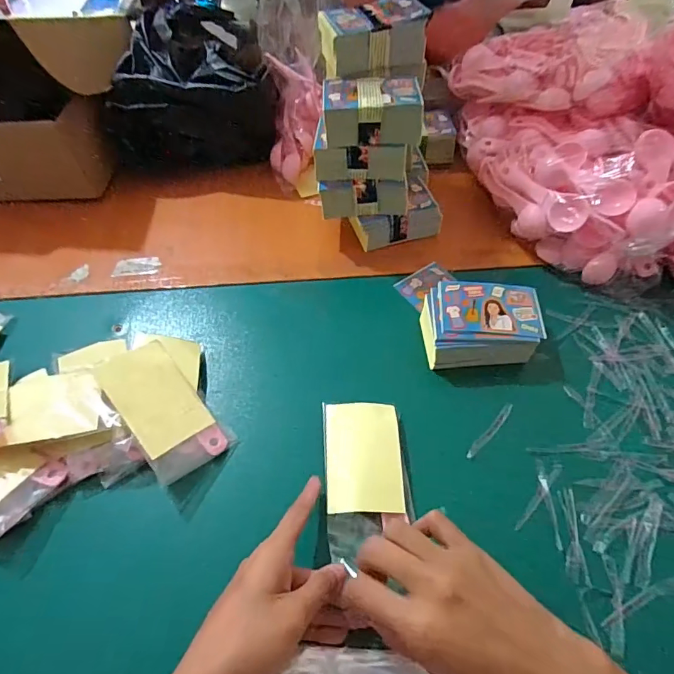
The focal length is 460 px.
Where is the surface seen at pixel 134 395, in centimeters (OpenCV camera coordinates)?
(-16.6, 4.8, 37.3)

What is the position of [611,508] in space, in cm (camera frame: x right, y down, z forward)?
(21.2, 13.3, 35.3)

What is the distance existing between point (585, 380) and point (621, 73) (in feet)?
1.172

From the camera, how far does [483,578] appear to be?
0.258 m

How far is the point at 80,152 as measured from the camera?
551 millimetres

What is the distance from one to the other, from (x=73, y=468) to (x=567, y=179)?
525 millimetres

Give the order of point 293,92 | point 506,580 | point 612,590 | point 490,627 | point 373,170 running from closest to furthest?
point 490,627 → point 506,580 → point 612,590 → point 373,170 → point 293,92

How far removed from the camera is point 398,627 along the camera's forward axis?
0.243 metres

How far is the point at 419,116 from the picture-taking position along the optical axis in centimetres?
42.3

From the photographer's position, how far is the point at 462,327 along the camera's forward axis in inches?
16.23

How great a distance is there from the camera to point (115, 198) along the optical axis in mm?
590

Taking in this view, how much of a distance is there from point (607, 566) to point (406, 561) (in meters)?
0.173

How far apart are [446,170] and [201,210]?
1.053 ft

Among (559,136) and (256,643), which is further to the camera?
(559,136)

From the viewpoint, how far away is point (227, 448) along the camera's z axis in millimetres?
392

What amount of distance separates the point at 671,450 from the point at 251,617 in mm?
355

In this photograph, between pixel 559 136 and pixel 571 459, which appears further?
pixel 559 136

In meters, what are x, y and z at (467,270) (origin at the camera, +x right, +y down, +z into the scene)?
(0.143, -0.073, 0.501)

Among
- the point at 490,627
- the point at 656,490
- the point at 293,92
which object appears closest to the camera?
the point at 490,627

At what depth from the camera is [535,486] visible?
0.365 metres

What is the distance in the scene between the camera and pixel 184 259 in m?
0.519

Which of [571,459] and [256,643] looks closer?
[256,643]

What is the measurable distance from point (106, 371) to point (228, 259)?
19.5 centimetres
